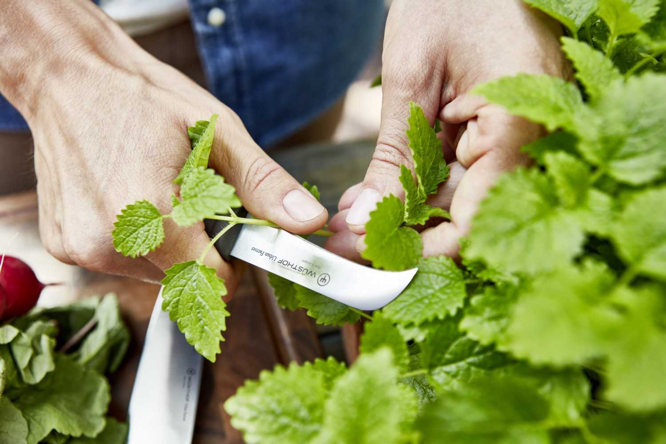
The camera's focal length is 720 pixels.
Lengthwise, the green foliage near (196, 304) comes in at around 4 cm.
To fit around the green foliage near (196, 304), the fingers should spread 2 cm.
The width of the black knife handle near (226, 236) is 2 cm.
A string stretched from the green stem near (260, 222) to the black knife handle near (226, 236) would measure 2 cm.
